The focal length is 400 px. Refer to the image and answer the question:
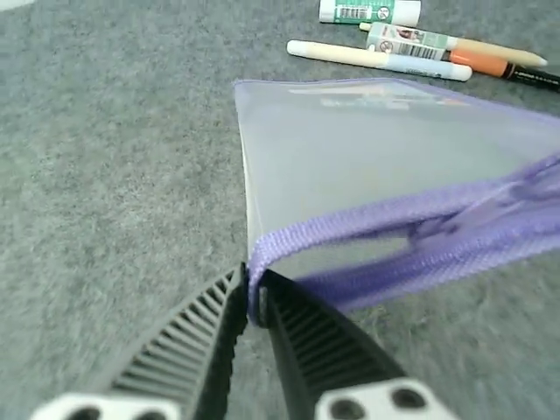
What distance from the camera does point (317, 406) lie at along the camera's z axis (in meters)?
0.076

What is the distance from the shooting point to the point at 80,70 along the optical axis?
264mm

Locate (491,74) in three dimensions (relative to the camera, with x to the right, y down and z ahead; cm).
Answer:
(14.3, -8.7, 26.3)

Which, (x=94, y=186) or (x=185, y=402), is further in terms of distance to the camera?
(x=94, y=186)

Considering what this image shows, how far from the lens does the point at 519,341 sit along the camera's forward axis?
20.4 centimetres

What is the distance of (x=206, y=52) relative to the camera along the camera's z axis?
272 mm

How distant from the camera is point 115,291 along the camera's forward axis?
0.726ft

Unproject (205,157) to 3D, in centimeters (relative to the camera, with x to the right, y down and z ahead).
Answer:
(-4.2, -3.1, 24.7)

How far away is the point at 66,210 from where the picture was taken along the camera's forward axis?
9.24 inches

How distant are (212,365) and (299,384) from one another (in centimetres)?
2.0

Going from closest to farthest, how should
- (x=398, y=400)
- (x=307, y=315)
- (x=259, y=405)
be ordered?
(x=398, y=400) < (x=307, y=315) < (x=259, y=405)

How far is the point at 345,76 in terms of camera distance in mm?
274

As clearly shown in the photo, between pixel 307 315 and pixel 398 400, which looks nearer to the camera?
pixel 398 400

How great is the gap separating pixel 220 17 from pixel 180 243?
6.43 inches

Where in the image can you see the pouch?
(385, 167)

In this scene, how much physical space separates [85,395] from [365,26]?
0.276 m

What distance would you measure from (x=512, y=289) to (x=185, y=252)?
0.181m

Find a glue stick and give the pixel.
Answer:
[369, 11]

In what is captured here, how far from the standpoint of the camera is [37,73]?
10.43 inches
